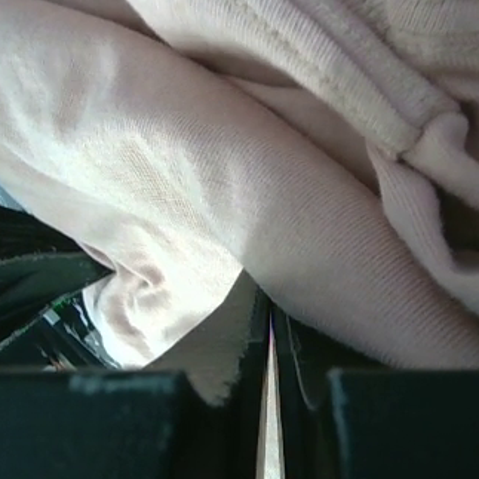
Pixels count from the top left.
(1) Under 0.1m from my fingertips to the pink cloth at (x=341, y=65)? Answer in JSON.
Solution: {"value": true}
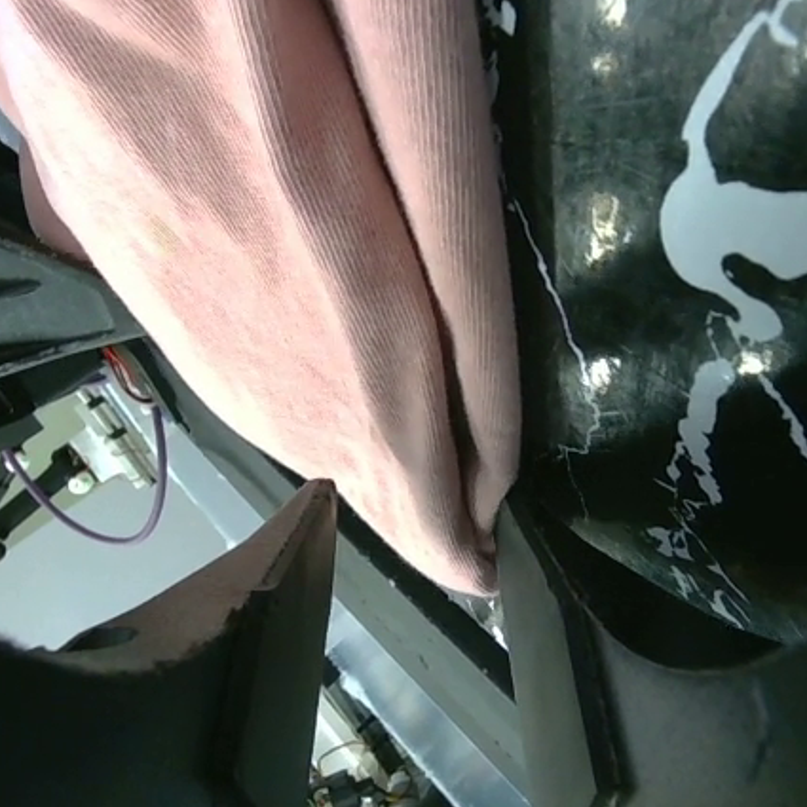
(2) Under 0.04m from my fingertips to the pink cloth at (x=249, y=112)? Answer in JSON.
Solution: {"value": false}
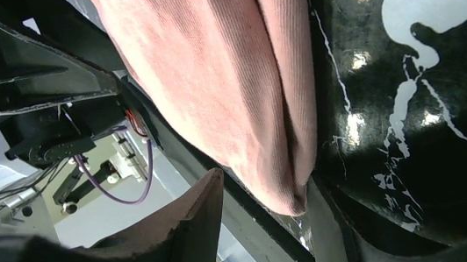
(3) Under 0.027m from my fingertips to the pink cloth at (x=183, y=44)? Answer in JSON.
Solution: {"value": false}
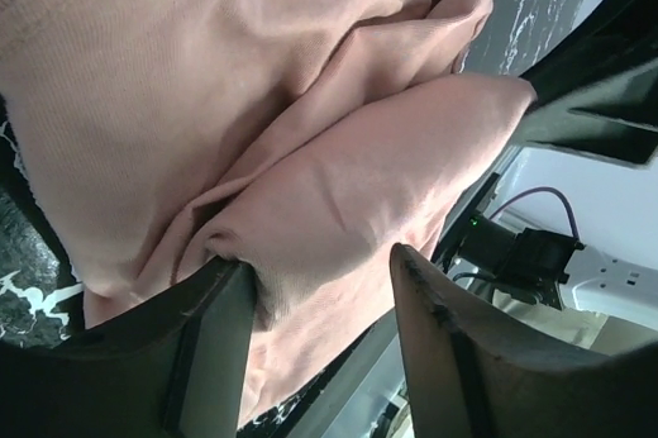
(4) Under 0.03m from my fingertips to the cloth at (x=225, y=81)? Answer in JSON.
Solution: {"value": false}
